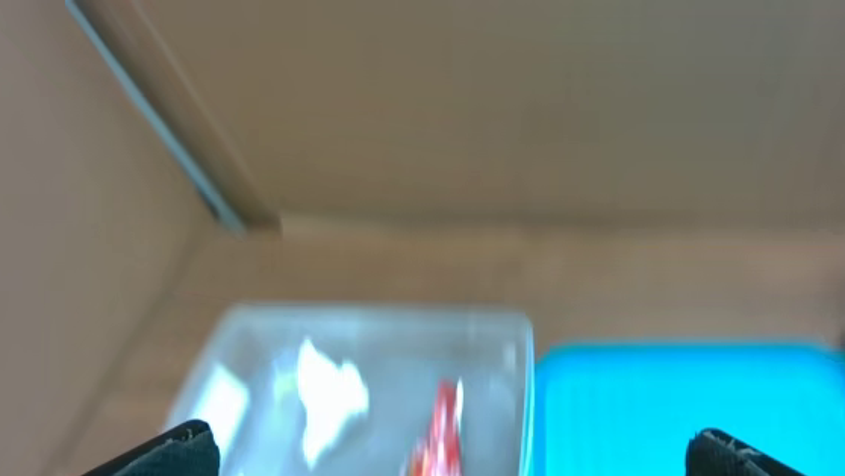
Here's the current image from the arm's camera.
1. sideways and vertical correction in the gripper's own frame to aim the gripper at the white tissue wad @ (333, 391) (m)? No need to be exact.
left 0.12 / down 0.25
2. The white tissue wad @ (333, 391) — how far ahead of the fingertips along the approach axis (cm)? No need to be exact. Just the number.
32
